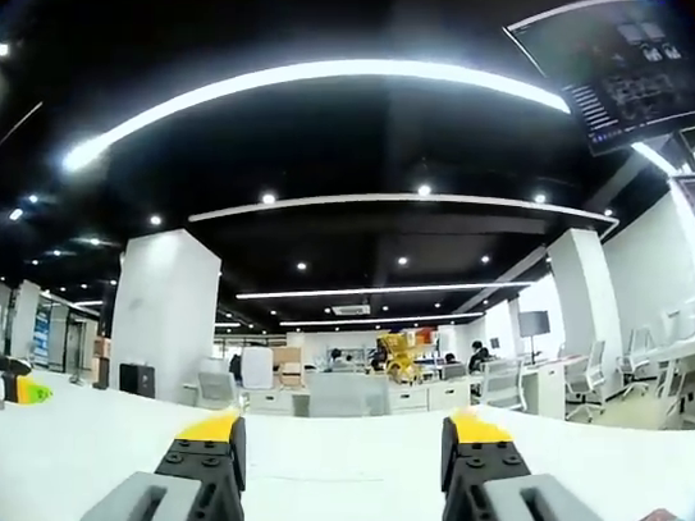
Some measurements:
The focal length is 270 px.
<question>How far does the camera sit from the spot at pixel x=357, y=338? In feet, please. Use a full sentence.</question>
<answer>The spot at pixel x=357, y=338 appears at a camera distance of 17.5 ft.</answer>
<question>Which sits in front relative to the camera, the spot at pixel x=533, y=402 or the spot at pixel x=196, y=227? Use a full sentence.</question>
<answer>Depth-wise, of the spot at pixel x=533, y=402 and the spot at pixel x=196, y=227, the nearer is the spot at pixel x=533, y=402.</answer>
<question>ok so the spot at pixel x=485, y=332 and the spot at pixel x=364, y=163, which one is further away from the camera in this shot
Use a full sentence.</question>
<answer>Between the spot at pixel x=485, y=332 and the spot at pixel x=364, y=163, the object deeper in the scene is the spot at pixel x=485, y=332.</answer>
